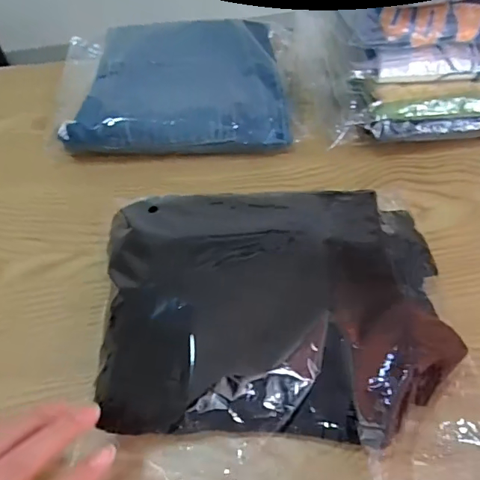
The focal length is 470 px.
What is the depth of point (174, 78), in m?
0.514
